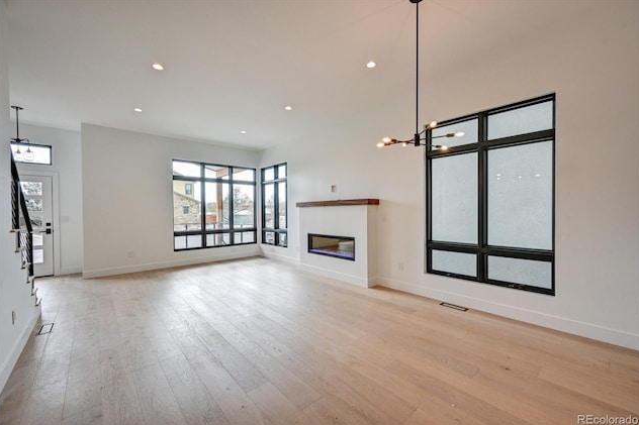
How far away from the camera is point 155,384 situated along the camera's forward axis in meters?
2.07

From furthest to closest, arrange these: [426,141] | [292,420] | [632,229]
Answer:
[426,141] → [632,229] → [292,420]

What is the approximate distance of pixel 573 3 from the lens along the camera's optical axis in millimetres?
2454

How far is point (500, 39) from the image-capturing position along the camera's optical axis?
9.66ft

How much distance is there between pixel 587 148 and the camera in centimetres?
272

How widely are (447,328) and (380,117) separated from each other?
3.45 m

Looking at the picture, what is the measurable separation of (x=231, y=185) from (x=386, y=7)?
602 cm

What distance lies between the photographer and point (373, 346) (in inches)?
103

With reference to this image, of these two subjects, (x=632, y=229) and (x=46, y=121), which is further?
(x=46, y=121)

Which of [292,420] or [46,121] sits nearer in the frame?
[292,420]

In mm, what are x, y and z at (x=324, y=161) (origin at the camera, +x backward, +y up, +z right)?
(-5826, 1148, 98)

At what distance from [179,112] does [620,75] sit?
5961mm

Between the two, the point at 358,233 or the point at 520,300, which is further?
the point at 358,233

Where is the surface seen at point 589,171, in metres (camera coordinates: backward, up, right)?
(-2.72, 0.43, 2.81)

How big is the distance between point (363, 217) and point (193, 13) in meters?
3.51

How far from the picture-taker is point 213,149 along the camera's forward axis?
7076 millimetres

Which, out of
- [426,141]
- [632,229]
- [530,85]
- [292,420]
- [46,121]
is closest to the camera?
[292,420]

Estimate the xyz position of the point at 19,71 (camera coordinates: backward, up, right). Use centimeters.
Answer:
(-333, 180, -381)

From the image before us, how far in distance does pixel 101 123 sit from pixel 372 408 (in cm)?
679

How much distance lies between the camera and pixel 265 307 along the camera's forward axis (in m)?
3.68

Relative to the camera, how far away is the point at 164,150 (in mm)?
6301

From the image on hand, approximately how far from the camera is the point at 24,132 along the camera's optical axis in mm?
5359

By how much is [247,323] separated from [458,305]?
2851 mm
